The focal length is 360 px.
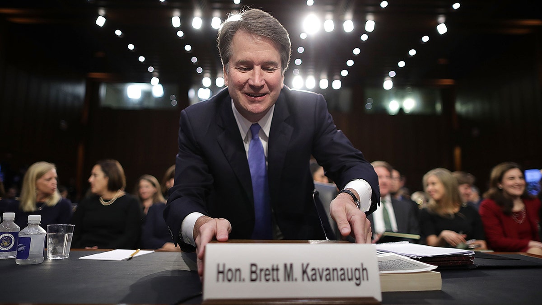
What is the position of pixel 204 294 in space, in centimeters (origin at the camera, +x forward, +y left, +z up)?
(54, 10, -21)

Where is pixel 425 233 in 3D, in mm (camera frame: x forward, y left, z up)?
(3094, -1334, -697)

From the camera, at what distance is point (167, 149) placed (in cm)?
909

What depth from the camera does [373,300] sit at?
563 mm

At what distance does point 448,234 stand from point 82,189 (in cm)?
848

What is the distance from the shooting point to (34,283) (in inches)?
29.6

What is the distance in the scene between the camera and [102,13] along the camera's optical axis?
19.1 ft

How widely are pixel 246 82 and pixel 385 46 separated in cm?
671

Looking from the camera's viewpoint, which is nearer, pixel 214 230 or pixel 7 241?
pixel 214 230

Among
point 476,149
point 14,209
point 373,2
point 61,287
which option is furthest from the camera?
point 476,149

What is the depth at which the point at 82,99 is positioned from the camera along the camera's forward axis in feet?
29.5

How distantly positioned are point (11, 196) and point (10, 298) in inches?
228

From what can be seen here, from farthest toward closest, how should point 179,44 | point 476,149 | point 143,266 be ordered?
point 476,149 > point 179,44 > point 143,266

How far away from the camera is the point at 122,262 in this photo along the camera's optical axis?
1112mm

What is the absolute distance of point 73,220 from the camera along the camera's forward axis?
3.17 metres

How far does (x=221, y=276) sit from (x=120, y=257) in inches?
29.9

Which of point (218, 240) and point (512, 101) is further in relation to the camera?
point (512, 101)

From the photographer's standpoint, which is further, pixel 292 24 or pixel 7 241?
pixel 292 24

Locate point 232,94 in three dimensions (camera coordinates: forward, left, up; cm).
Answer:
(113, 12, 18)

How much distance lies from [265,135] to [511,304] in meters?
0.86

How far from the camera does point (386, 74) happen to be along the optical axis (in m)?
8.66

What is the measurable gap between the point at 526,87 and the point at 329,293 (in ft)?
27.2

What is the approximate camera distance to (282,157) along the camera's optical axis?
47.8 inches
